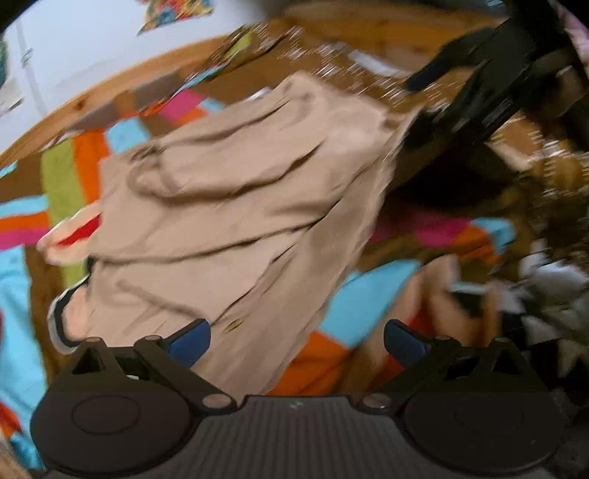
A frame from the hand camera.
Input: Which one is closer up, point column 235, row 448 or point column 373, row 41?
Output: point column 235, row 448
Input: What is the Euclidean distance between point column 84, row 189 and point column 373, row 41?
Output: 28.1 inches
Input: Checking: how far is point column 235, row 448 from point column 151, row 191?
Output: 15.2 inches
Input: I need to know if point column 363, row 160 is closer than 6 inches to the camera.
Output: no
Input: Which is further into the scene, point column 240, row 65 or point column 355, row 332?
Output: point column 240, row 65
